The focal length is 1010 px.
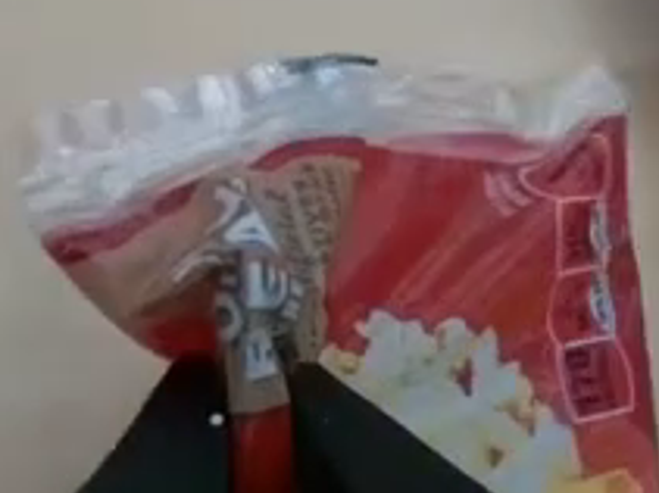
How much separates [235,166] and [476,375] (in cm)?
4.1

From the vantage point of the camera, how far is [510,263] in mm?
131

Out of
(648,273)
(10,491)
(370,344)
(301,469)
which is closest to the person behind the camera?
(301,469)

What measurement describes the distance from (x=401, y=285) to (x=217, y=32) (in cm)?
13.9

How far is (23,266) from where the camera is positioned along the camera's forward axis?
0.197 meters

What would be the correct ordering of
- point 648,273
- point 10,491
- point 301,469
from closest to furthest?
point 301,469 < point 10,491 < point 648,273

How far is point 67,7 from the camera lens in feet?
0.744

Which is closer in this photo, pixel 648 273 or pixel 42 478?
pixel 42 478

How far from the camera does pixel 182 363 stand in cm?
10.5

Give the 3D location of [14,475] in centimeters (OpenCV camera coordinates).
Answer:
(-5.8, 4.2, 18.0)

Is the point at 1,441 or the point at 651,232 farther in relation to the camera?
the point at 651,232

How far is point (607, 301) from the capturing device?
0.140m

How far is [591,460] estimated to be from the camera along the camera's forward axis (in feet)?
0.448

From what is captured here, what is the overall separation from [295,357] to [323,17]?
172 millimetres

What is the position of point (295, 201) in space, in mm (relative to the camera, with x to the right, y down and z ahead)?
(-4, -5, 112)

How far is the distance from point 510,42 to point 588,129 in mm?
159

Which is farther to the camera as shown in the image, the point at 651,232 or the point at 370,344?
the point at 651,232

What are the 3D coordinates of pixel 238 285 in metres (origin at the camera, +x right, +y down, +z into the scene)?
(-0.010, 0.004, 0.103)

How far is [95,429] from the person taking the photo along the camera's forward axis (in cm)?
19.1

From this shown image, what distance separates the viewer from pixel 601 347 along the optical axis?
0.139 meters

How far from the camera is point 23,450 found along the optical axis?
7.20 inches

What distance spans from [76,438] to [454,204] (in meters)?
0.098
